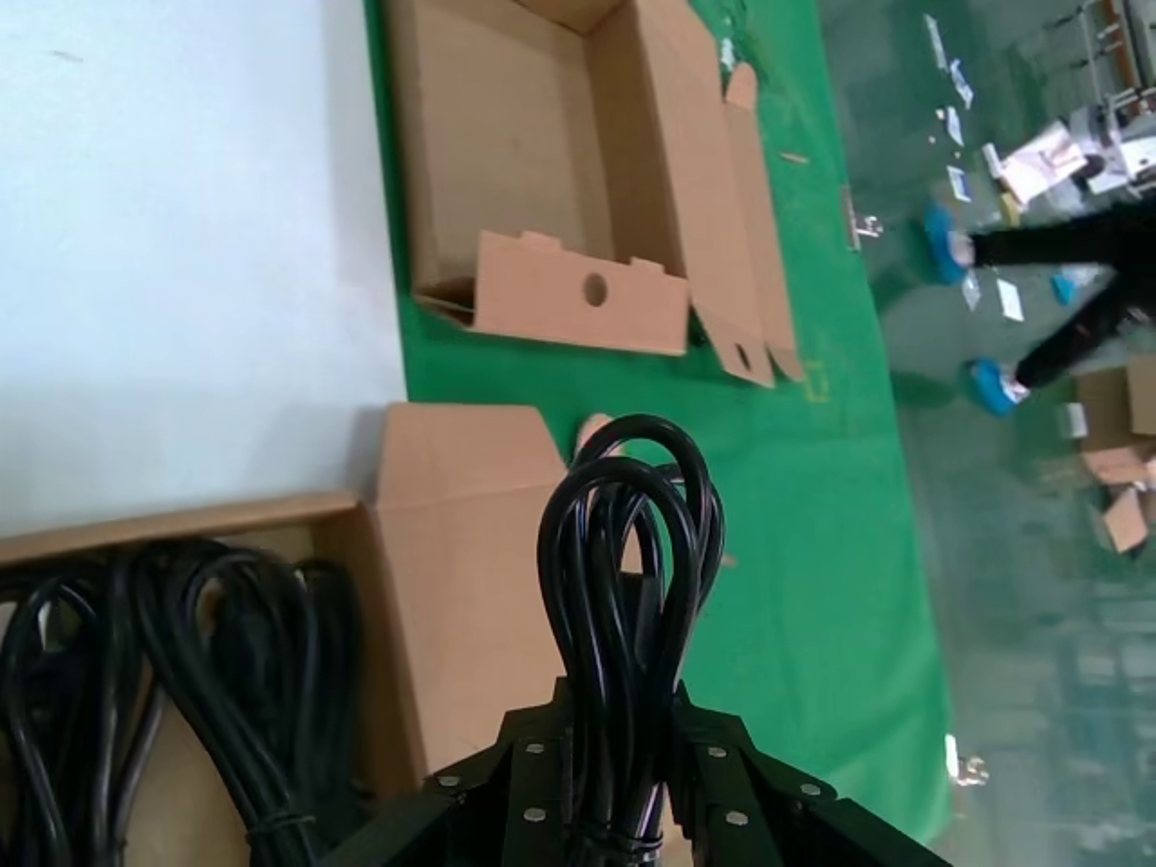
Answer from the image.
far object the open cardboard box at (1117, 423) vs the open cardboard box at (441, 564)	the open cardboard box at (1117, 423)
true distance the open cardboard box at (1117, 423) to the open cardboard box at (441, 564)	4226 millimeters
